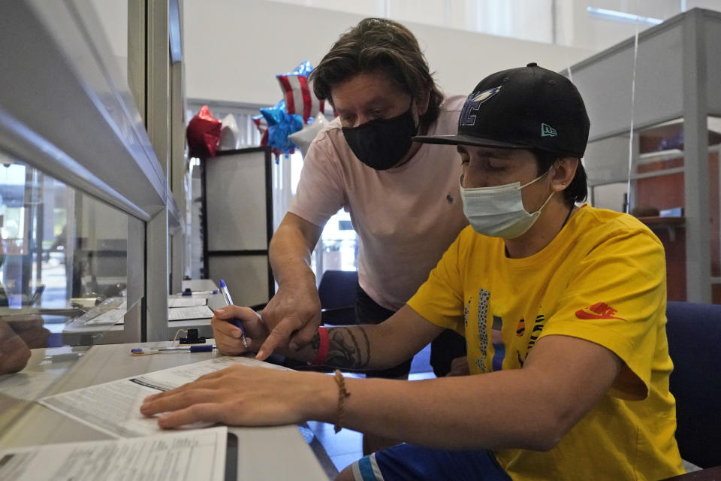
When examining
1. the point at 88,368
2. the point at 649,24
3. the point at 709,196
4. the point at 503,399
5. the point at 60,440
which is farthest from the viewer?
the point at 649,24

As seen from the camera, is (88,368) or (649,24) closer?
(88,368)

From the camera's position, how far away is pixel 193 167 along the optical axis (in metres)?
4.12

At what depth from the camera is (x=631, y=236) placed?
762 millimetres

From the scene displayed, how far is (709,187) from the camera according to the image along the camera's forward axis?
251 cm

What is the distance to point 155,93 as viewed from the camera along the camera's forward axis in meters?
1.51

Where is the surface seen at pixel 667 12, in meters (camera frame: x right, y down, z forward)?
(3.51, -2.61, 5.67)

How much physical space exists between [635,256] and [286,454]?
1.89 ft

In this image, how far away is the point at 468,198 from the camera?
932 millimetres

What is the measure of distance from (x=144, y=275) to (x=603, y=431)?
1.22m

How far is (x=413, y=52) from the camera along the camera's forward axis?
3.86 feet

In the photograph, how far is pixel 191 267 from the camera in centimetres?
461

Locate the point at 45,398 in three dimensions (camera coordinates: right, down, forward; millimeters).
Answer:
(-378, 190, 594)

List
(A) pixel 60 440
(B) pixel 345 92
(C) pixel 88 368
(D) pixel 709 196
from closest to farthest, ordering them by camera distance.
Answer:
1. (A) pixel 60 440
2. (C) pixel 88 368
3. (B) pixel 345 92
4. (D) pixel 709 196

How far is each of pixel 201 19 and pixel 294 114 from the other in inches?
69.4

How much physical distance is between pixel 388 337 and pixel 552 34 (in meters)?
5.82

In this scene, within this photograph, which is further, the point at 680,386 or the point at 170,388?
the point at 680,386

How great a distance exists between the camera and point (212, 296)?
6.77ft

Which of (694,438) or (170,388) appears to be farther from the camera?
(694,438)

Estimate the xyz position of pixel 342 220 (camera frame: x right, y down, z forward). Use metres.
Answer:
(-0.19, -0.20, 5.05)

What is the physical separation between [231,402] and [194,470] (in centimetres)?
13

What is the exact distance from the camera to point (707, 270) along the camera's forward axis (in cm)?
248

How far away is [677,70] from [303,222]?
2.29 metres
